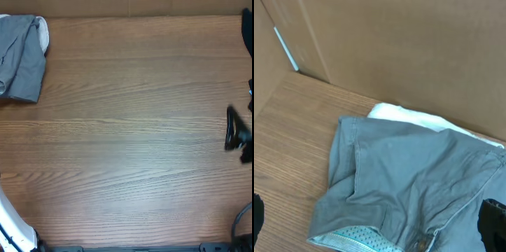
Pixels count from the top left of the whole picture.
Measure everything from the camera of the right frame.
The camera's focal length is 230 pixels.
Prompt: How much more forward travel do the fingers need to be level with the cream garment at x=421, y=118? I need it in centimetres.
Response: 33 centimetres.

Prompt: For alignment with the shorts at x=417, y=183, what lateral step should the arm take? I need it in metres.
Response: 0.07 metres to the right.

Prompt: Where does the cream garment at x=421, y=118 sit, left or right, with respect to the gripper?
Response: Right.

